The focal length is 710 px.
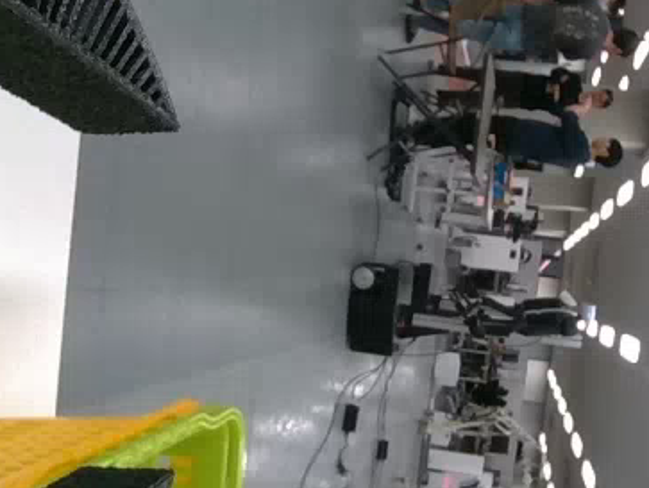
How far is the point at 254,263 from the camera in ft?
9.988

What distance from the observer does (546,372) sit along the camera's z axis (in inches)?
323.42

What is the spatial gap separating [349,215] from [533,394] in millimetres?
4839

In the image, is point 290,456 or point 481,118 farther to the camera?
point 481,118

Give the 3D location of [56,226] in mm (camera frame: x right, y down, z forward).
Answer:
(-229, -14, 643)

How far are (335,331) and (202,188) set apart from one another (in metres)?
2.083

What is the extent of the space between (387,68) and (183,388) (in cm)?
319.6

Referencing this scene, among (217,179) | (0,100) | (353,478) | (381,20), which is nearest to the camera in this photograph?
(0,100)

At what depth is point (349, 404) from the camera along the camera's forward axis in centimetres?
492.7

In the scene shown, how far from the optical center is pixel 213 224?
103.71 inches

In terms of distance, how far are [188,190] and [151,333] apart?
49.6 cm

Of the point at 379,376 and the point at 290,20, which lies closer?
the point at 290,20

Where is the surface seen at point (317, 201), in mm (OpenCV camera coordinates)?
(-30, -226, 3848)

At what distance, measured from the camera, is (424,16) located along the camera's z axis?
5315 mm

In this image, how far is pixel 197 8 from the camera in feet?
7.884

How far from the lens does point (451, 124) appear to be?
5.479m

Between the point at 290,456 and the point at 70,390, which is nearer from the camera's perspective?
the point at 70,390

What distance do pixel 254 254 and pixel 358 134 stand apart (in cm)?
170.0

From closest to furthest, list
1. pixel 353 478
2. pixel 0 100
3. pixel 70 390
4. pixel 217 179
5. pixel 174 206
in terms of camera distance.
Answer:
pixel 0 100 → pixel 70 390 → pixel 174 206 → pixel 217 179 → pixel 353 478

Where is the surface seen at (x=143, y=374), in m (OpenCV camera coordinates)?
(-0.553, 0.407, 2.234)

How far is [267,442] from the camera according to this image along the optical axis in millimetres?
3377

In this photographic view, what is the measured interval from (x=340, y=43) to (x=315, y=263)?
1.224m

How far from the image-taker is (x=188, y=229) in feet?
8.053
